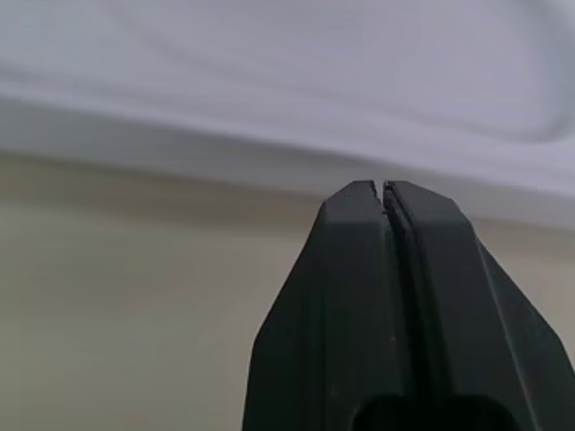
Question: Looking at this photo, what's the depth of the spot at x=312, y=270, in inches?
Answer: ~2.8 inches

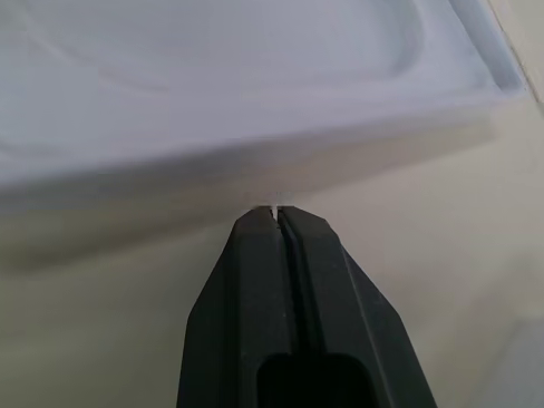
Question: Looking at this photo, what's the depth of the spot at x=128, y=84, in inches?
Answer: ~3.6 inches

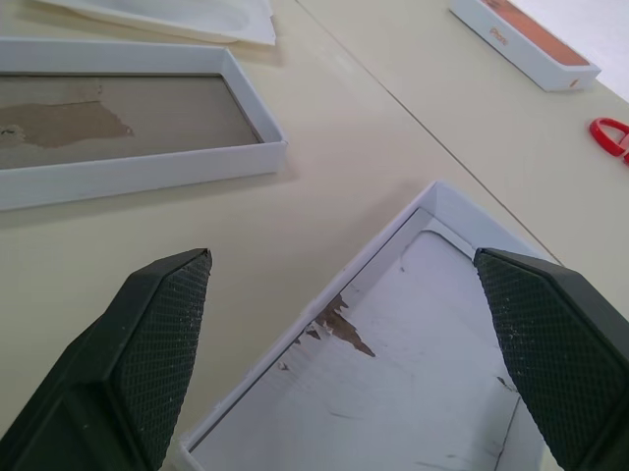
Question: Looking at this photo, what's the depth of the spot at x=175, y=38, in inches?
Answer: ~10.8 inches

